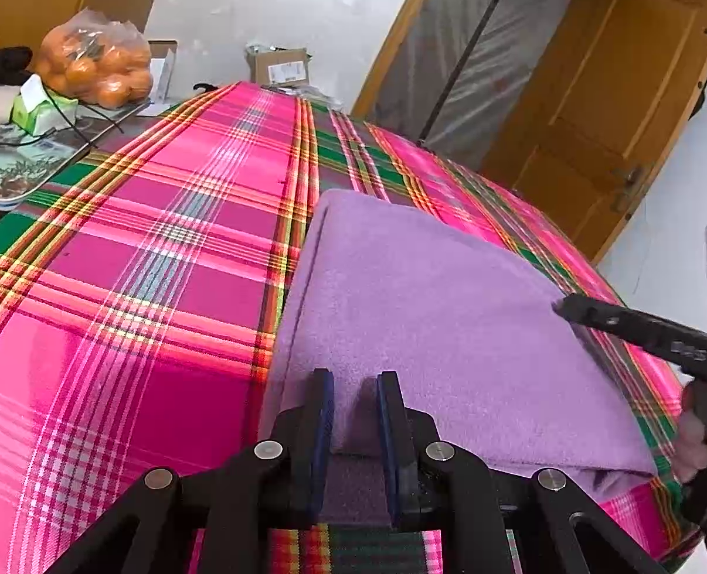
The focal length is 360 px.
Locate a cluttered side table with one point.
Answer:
(16,178)

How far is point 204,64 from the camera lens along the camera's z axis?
114.0cm

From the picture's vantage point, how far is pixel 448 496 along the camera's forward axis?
64 millimetres

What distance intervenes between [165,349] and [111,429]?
0.042 metres

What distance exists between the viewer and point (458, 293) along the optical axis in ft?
0.603

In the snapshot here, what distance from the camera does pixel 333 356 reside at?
0.449ft

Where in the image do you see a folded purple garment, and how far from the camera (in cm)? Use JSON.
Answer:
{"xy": [420, 295], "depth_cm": 17.2}

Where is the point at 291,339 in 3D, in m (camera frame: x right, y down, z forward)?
(-0.026, 0.022, 0.149)

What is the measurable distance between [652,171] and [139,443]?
1.305 meters

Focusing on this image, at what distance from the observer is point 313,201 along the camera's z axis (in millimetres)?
285

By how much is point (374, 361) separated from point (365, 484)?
0.159 ft

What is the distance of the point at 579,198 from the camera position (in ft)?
3.660

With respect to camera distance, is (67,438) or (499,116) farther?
(499,116)

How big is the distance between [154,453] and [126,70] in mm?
835

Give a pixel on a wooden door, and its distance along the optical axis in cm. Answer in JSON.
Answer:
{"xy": [625, 119], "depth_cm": 92.0}

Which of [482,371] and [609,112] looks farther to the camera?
[609,112]

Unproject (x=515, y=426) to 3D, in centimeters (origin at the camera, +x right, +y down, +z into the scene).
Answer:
(6.9, 5.9, 13.5)

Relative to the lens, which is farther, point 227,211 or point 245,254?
point 227,211

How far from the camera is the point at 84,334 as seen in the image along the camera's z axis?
0.378 feet

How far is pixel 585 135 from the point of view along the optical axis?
112.4 centimetres
